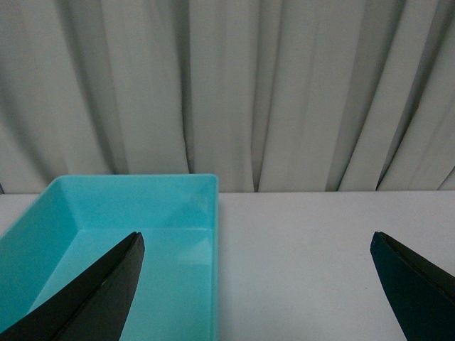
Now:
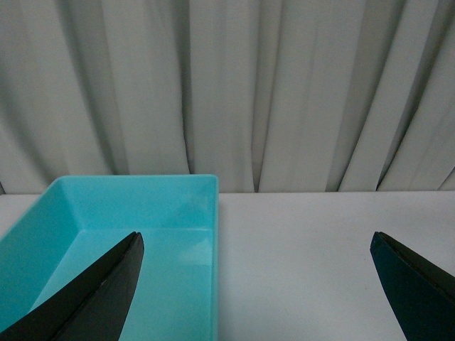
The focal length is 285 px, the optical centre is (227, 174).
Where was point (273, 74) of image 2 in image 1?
[273, 74]
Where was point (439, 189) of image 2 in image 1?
[438, 188]
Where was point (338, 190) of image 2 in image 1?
[338, 189]
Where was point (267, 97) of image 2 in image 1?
[267, 97]
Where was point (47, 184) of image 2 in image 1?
[46, 183]
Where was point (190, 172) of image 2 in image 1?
[190, 171]
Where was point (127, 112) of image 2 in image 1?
[127, 111]
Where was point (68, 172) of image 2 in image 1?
[67, 172]
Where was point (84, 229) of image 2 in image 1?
[83, 228]
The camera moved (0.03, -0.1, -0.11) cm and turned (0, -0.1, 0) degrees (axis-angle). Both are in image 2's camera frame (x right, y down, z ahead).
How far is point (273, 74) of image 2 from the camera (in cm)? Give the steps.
Match in image 1: (273, 74)
Lens distortion: small
With the camera's turn undone = (273, 74) rotated by (0, 0.1, 0) degrees = (274, 74)
Parallax in x = 274 − 273 = 1 px, too small to triangulate
Depth ≈ 45.2 cm
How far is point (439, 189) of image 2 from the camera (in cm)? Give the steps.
Match in image 1: (438, 188)
Lens distortion: small
With the camera's turn undone = (438, 188) rotated by (0, 0.1, 0) degrees = (439, 188)
Parallax in y = 188 − 189 = -1 px, too small to triangulate
Depth ≈ 57.7 cm
